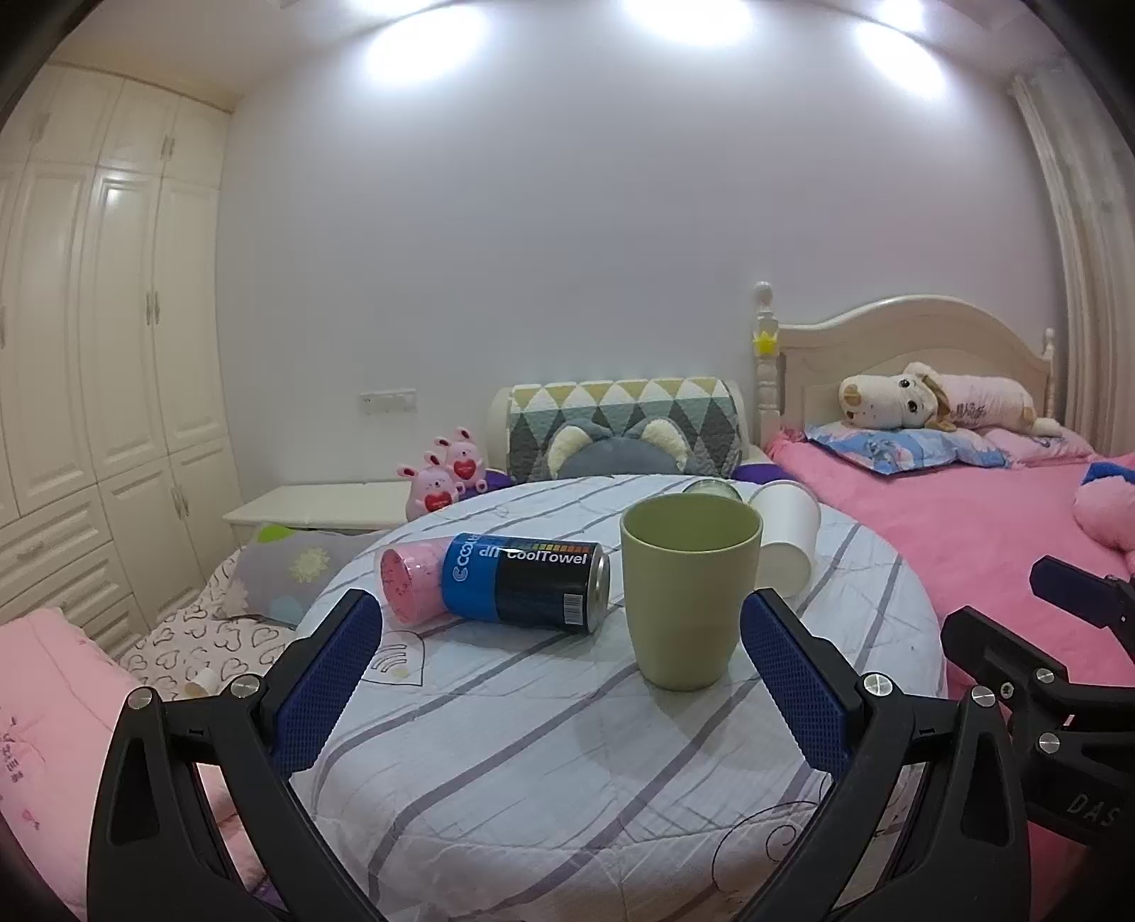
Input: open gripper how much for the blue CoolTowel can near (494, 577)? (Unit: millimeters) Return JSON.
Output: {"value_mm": 60}
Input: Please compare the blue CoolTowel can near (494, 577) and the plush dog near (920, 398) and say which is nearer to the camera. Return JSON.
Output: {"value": "blue CoolTowel can"}
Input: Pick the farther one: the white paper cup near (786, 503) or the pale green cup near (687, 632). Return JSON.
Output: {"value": "white paper cup"}
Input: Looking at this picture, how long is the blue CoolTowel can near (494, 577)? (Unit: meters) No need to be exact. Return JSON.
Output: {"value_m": 0.12}
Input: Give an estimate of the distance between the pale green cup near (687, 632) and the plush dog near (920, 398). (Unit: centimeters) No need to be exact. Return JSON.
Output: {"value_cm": 129}
